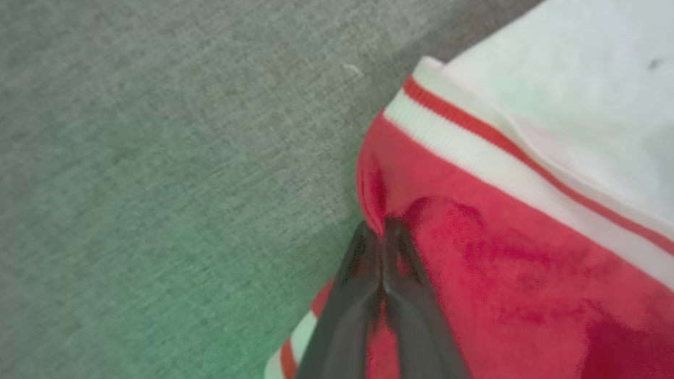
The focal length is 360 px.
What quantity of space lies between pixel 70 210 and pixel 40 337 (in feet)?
0.116

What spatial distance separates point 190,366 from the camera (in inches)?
3.92

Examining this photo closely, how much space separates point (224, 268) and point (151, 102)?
0.042 metres

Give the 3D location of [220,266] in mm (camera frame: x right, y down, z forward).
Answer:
(-28, 19, 93)

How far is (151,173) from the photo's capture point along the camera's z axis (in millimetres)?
87

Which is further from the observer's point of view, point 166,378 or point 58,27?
point 166,378

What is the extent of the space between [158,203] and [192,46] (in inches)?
1.45

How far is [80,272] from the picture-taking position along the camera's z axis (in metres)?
0.093

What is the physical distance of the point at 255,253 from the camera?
0.092 meters

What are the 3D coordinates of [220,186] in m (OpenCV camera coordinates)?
(-0.027, -0.001, 0.088)

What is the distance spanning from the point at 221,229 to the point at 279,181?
1.8 cm

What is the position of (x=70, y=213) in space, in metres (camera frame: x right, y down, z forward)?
(-0.061, 0.005, 0.089)

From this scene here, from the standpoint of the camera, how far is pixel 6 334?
96 mm

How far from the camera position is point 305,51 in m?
0.081

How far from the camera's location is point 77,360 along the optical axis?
9.9cm

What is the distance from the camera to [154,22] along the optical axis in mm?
80

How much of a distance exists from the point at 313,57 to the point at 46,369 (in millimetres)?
104

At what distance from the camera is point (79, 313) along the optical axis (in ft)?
0.312
